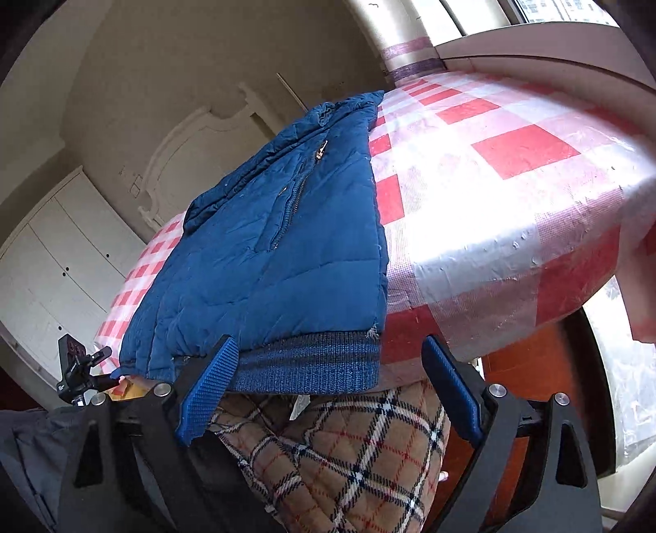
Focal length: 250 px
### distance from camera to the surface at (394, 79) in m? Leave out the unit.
0.468

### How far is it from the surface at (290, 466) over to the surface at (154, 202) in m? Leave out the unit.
2.211

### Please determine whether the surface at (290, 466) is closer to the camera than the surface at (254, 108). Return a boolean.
True

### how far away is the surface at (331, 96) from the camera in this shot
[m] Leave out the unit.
1.098

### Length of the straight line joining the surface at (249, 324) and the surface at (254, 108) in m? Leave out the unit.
1.414

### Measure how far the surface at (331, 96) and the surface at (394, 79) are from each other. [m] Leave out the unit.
0.788

